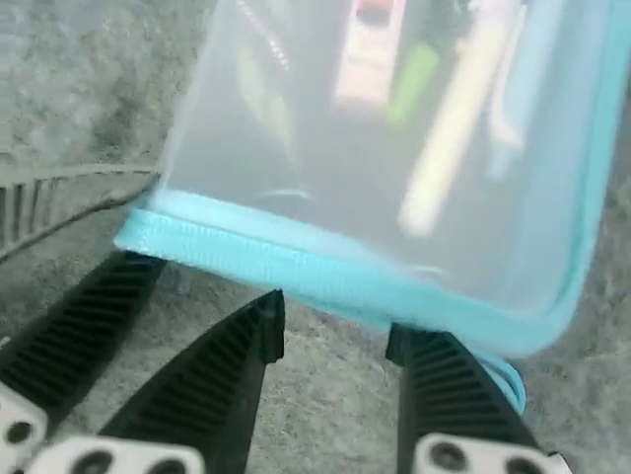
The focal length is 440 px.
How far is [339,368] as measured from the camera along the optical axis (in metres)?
0.23

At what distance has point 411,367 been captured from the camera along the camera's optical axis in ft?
0.32

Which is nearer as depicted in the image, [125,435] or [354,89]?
[125,435]

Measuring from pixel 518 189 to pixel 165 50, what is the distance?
0.16 m

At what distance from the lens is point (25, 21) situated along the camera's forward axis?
0.18m

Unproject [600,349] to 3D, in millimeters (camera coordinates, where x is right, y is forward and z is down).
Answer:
(146, 236, 59)

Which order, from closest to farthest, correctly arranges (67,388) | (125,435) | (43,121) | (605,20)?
1. (125,435)
2. (67,388)
3. (605,20)
4. (43,121)

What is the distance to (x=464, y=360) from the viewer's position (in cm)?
10.1

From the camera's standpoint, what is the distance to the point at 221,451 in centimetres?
8.0

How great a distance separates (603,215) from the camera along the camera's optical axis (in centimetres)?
21.6

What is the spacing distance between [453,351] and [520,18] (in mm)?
141

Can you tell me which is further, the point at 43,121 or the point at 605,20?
the point at 43,121

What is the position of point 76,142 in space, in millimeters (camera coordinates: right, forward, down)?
(-110, 198, -42)

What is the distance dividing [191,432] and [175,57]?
0.526 ft

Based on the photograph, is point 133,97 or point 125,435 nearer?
point 125,435

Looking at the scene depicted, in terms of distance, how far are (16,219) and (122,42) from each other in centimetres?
11.2

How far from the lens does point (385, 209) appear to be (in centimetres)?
18.5

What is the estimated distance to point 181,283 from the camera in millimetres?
218

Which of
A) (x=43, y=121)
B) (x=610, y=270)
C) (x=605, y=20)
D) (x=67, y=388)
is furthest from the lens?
(x=610, y=270)

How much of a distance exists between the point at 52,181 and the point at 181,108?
0.306 ft

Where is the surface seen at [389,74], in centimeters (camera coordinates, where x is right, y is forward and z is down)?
(2.6, 17.9, -6.5)

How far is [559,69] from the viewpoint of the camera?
177 mm

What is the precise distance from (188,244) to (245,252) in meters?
0.02
